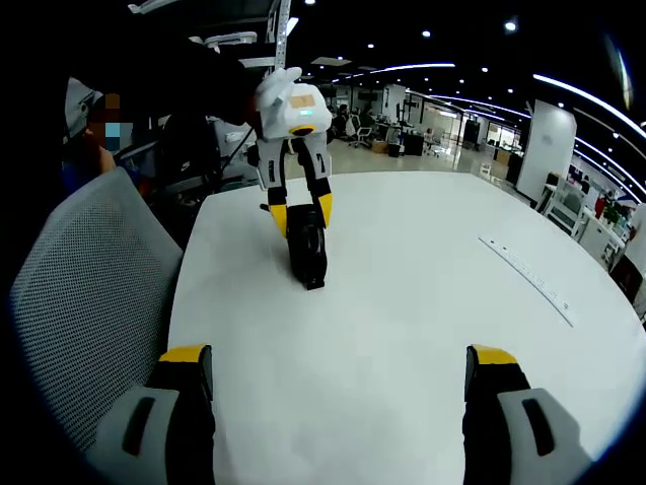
- How far is pixel (354, 80) to the tape measure at (305, 246)?
a) 3.322 m b) 7.039 m c) 31.604 m d) 14.915 m
- b
- Is pixel (431, 297) nearer the camera than pixel (449, 349) is?
a) No b) Yes
- a
- Say the depth of the tape measure at (305, 246).
a) 0.027 m b) 0.124 m c) 0.058 m d) 0.265 m
- d
- Give the depth of pixel (281, 420) relative to the camera.
a) 0.274 m b) 0.139 m
- b
